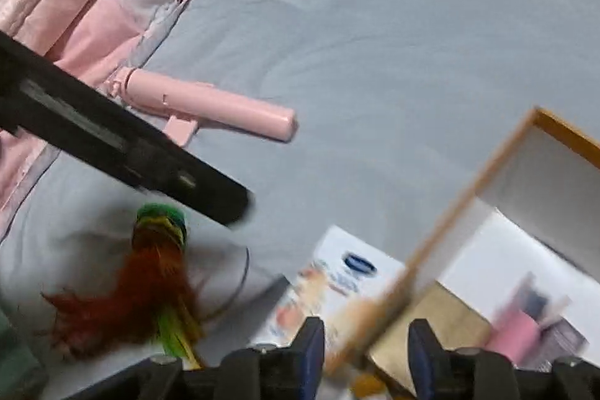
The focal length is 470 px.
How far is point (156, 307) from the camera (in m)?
0.31
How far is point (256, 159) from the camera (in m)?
0.42
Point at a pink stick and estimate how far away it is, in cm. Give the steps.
Location: (208, 105)
Opposite edges: (206, 123), (214, 86)
Apparent size = √((214 − 206)² + (123 − 86)²) = 38 px
Actual size ≈ 3.5 cm
Depth = focal length × actual size ÷ apparent size = 470 × 3.5 ÷ 38 = 43.3 cm
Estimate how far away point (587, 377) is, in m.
0.08
